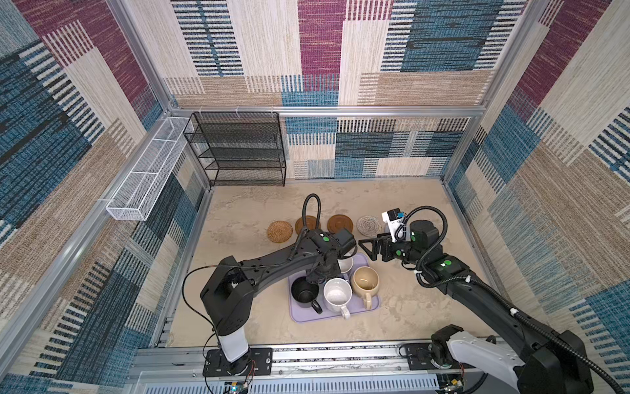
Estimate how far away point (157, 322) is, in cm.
87.5
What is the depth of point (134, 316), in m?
0.770
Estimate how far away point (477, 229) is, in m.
1.045
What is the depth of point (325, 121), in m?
1.023
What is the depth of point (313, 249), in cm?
56.9
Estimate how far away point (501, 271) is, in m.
0.914
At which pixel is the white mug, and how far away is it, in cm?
(337, 292), 86.6 cm
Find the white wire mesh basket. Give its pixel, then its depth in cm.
(140, 188), 73.8 cm
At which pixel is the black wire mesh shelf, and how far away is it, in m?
(231, 147), 1.111 m
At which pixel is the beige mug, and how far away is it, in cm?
(365, 280), 89.3 cm
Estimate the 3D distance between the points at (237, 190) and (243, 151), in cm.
19.8
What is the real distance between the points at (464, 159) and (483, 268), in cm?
47.3
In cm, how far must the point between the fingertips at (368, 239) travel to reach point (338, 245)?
18.3
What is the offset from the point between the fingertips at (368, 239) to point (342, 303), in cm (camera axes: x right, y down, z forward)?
-8.8, 19.4, -3.5
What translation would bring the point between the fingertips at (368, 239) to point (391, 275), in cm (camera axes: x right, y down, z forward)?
11.0, 15.1, 12.3
